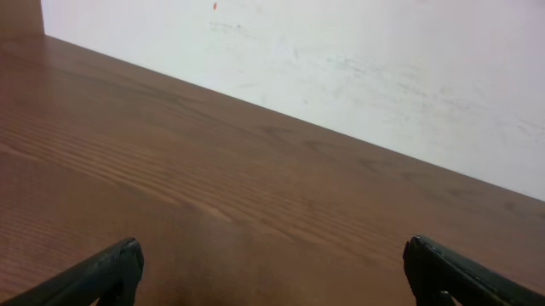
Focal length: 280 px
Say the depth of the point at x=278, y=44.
53.5 cm

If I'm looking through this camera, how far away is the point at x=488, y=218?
50.1 cm

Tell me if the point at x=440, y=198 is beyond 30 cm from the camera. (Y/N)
Y

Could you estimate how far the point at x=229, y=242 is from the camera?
29.2 cm

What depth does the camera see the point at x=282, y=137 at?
51.8 cm

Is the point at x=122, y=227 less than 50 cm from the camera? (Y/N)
Y

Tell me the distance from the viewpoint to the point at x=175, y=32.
54.5 cm

